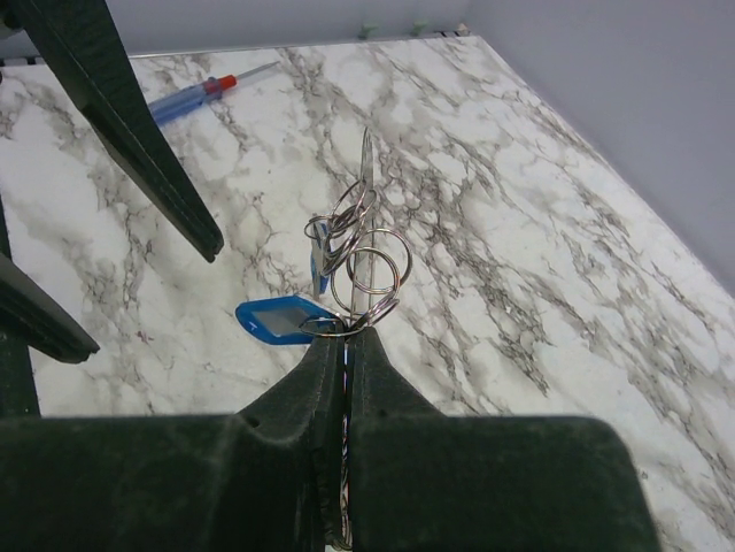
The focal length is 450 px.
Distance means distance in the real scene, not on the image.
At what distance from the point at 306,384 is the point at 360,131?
50.2cm

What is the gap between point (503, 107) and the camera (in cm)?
66.1

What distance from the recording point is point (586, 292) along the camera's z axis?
493mm

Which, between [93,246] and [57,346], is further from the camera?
[93,246]

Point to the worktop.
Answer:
(528,242)

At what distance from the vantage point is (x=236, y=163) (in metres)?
0.478

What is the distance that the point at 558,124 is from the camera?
0.670 metres

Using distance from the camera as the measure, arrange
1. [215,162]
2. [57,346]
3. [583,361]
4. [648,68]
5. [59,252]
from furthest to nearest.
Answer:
[648,68], [215,162], [583,361], [59,252], [57,346]

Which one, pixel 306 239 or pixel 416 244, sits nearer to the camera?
pixel 306 239

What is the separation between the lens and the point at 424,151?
562 mm

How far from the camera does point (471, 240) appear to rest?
495 mm

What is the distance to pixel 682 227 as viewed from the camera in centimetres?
59.1

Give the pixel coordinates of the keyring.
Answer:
[365,190]

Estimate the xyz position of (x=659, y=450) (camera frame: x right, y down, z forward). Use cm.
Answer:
(26.4, 15.6, 40.7)

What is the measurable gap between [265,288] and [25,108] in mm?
319

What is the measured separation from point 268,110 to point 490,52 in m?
0.426

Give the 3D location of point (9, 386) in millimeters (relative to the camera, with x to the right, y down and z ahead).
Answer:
(-258, 77, 318)

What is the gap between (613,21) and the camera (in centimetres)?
59.5

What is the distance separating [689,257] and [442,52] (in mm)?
464
